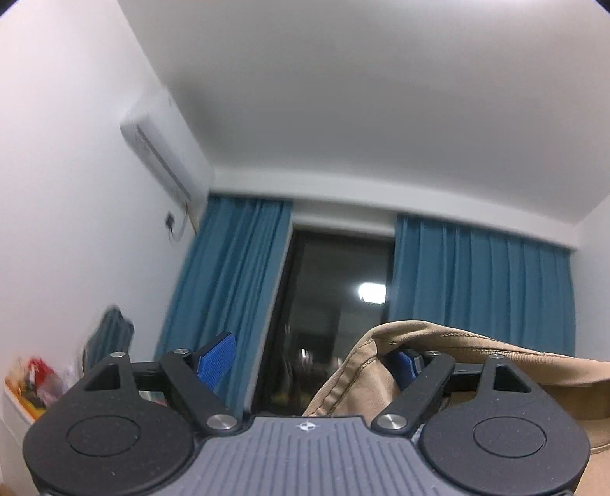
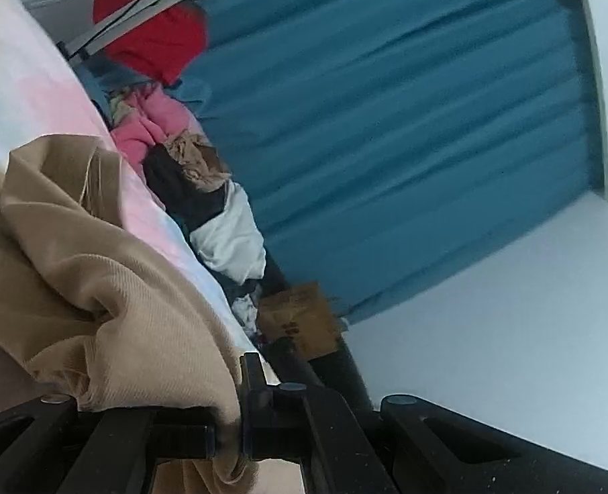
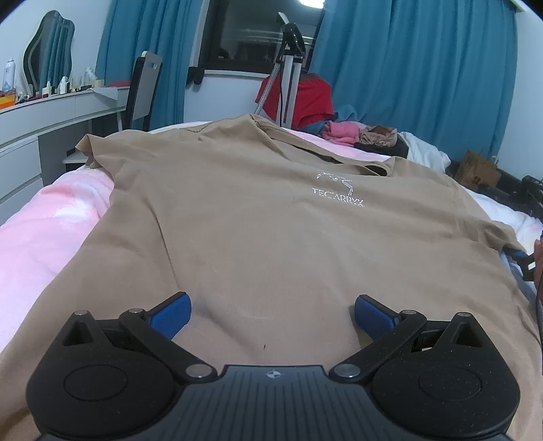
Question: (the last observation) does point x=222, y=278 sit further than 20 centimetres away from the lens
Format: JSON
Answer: {"answer": false}

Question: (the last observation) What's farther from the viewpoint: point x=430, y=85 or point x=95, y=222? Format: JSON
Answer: {"answer": "point x=430, y=85"}

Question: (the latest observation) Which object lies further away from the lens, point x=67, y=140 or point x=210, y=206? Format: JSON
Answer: {"answer": "point x=67, y=140"}

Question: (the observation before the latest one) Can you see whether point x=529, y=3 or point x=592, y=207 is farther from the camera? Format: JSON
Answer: {"answer": "point x=592, y=207"}

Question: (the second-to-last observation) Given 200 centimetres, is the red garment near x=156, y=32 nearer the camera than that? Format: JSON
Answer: {"answer": true}

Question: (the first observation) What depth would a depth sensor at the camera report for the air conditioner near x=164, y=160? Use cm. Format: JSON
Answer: {"answer_cm": 157}

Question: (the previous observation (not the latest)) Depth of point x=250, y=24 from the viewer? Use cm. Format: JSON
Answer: {"answer_cm": 156}

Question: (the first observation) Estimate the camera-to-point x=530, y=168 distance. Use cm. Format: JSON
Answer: {"answer_cm": 138}

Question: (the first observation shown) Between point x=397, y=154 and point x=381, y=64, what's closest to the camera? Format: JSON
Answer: {"answer": "point x=381, y=64"}

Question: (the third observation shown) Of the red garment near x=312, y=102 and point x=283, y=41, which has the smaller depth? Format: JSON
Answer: {"answer": "point x=283, y=41"}

